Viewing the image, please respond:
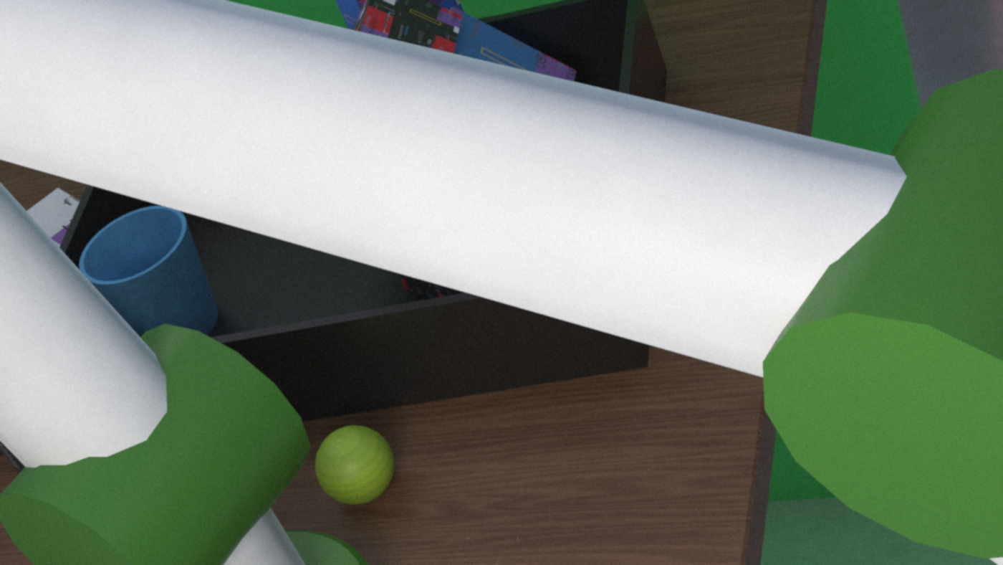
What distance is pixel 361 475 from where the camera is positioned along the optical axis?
1009 millimetres

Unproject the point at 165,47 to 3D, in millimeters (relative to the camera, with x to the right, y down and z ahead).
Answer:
(-118, -83, 625)

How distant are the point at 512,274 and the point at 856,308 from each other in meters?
0.13

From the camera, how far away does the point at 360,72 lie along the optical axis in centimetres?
60.4

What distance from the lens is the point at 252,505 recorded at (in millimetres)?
856

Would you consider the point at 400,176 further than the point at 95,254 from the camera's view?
No

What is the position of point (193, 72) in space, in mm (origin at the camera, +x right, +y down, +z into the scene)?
(-107, -73, 619)

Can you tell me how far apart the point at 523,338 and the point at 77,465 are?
1.017 ft

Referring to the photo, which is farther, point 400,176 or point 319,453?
point 319,453

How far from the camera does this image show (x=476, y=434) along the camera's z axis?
41.33 inches

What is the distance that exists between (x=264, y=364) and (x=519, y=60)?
0.907 ft

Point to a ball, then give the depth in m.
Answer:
(354, 464), 1.008 m

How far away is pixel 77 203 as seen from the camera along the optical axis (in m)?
1.33

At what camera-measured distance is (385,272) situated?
3.911 feet

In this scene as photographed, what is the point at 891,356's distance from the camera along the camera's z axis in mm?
506

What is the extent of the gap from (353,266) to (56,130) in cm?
57.0

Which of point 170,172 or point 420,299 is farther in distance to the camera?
point 420,299

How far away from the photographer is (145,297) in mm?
1158
